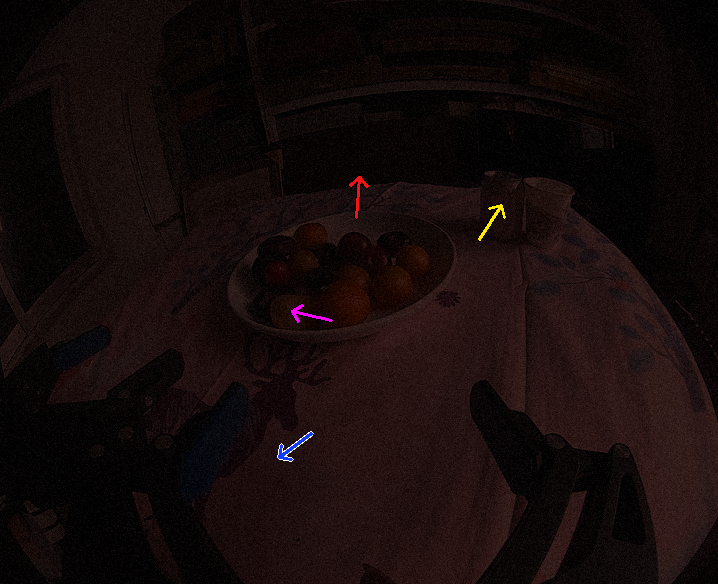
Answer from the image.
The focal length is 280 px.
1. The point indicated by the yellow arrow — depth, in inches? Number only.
12.3
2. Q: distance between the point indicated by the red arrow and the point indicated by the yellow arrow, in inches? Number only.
36.6
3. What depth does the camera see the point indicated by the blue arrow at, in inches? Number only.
6.5
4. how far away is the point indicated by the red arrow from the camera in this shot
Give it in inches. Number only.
43.9
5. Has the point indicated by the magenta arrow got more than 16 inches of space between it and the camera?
no
